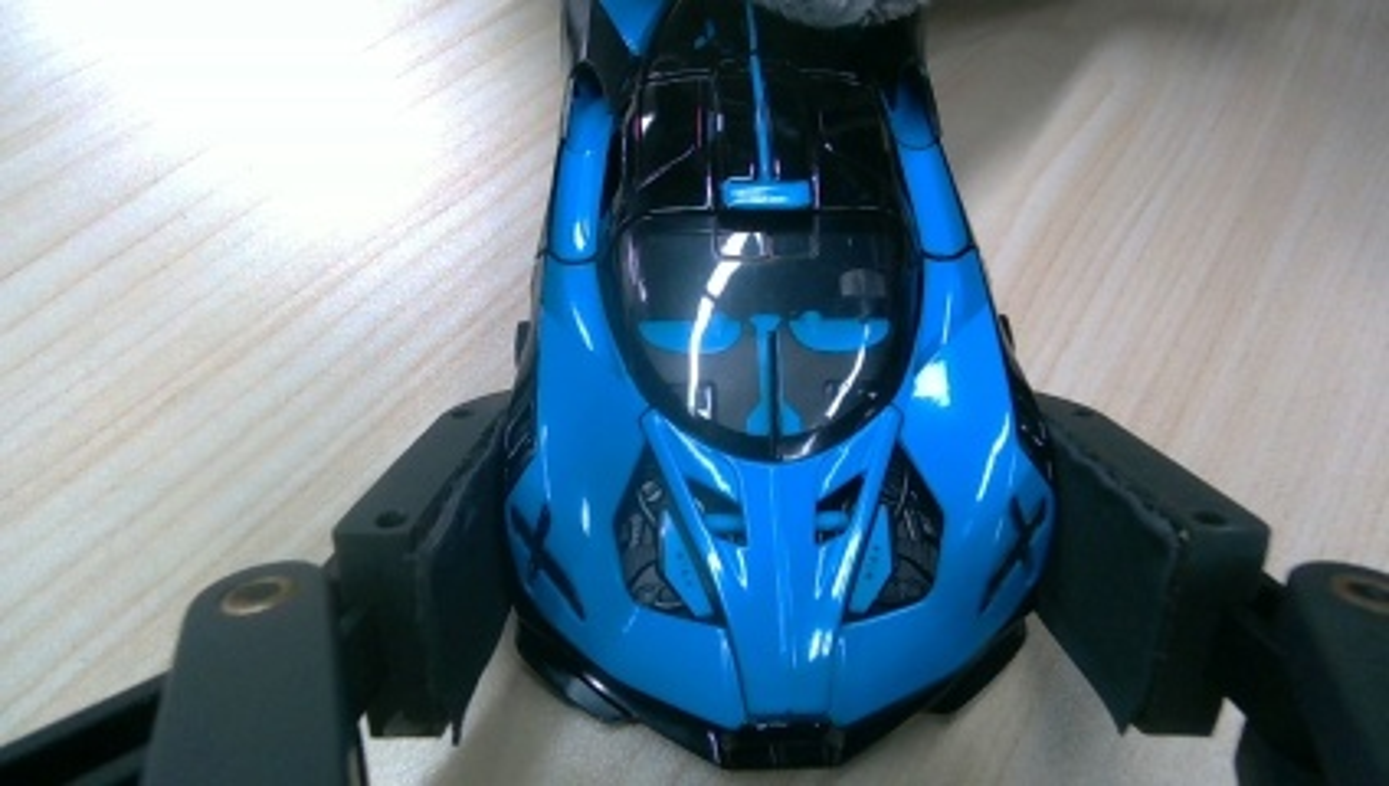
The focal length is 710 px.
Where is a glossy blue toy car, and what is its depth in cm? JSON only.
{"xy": [778, 466], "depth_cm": 7.7}
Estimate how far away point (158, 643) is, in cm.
9.7
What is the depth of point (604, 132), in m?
0.098
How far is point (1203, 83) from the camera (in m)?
0.160
